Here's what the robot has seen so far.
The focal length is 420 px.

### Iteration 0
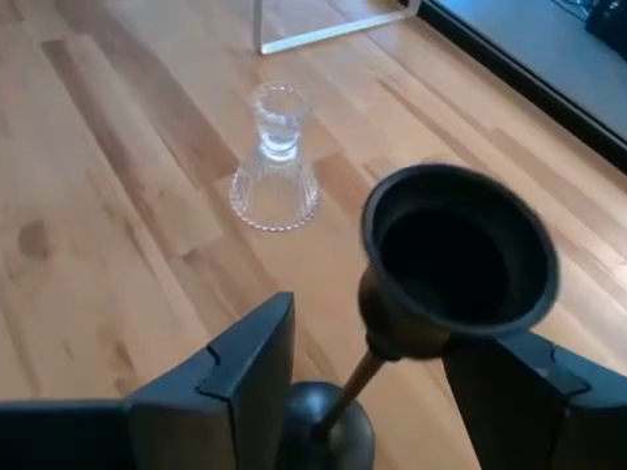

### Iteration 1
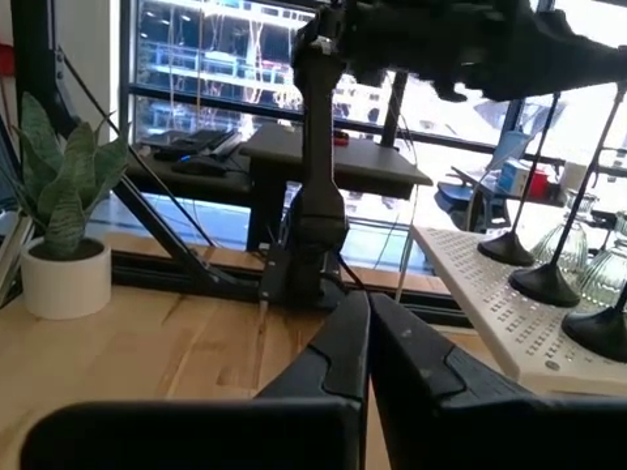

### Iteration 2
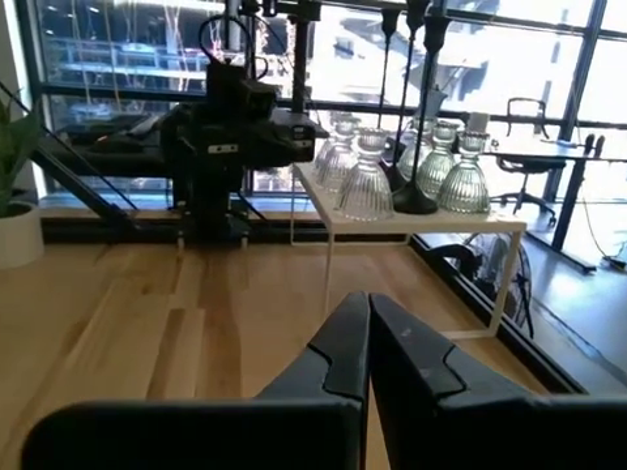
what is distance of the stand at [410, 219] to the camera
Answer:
457 millimetres.
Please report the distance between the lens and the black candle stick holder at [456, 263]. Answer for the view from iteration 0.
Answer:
87 millimetres.
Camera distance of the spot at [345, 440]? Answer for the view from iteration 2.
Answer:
35 millimetres.
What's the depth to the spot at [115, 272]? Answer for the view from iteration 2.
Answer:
628 millimetres.
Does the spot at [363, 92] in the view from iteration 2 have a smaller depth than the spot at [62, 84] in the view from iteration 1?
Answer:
No.
